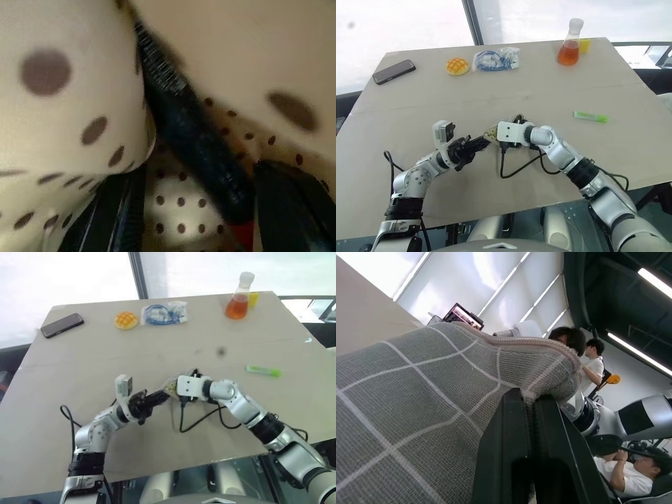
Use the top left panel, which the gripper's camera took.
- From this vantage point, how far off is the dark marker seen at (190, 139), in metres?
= 0.093
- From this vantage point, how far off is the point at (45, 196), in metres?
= 0.063
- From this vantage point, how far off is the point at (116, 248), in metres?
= 0.062
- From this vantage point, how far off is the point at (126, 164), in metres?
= 0.073
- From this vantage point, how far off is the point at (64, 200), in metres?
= 0.069
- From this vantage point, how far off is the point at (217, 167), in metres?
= 0.097
